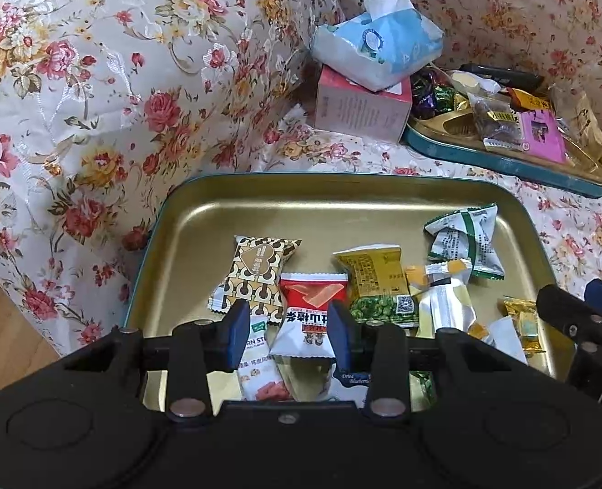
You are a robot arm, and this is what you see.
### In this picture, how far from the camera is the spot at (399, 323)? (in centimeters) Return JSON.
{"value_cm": 21.7}

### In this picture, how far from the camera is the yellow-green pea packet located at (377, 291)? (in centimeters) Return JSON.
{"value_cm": 22.2}

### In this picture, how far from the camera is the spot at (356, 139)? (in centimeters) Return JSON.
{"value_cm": 34.8}

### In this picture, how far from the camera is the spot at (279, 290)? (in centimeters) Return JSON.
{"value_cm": 22.5}

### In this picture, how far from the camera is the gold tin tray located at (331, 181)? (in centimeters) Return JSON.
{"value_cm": 27.8}

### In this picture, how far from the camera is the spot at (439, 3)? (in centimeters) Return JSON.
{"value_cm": 34.3}

